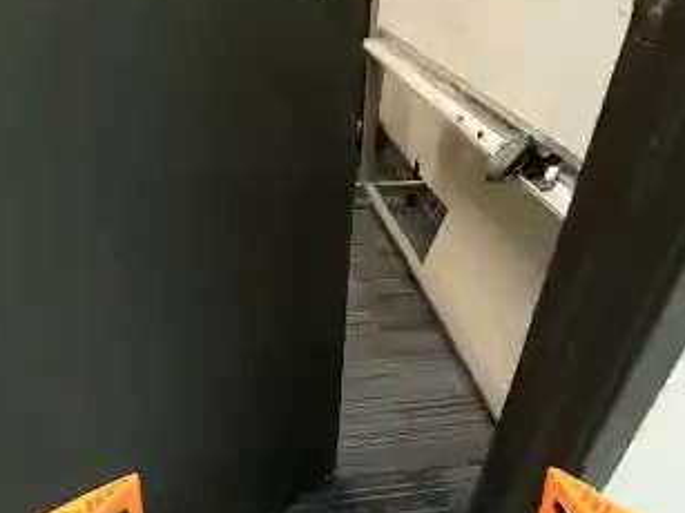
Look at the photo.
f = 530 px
Say the depth of the spot at pixel (375,192). Report lengths in inches. Roughly is fine. Number only. -> 93
Along the viewing direction, how far away is the spot at pixel (36,201)? Report lengths in inches. Roughly is fine. Number only. -> 23
Need depth of the spot at pixel (454,378) from the camera. Report lengths in inches. Roughly is fine. Number only. -> 59
Distance, the spot at pixel (36,201) to the spot at pixel (670,427)? Report lengths in inches. Roughly is fine. Number only. -> 26
i need the depth for the spot at pixel (563,389)
Report lengths in inches. Roughly is fine. Number only. -> 18
Is it the spot at pixel (681,250) or the spot at pixel (277,440) that's closer to the camera? -> spot at pixel (681,250)
How far is the spot at pixel (670,427) from where the picture was taken? Report lengths in inches. Roughly is fine. Number only. -> 18
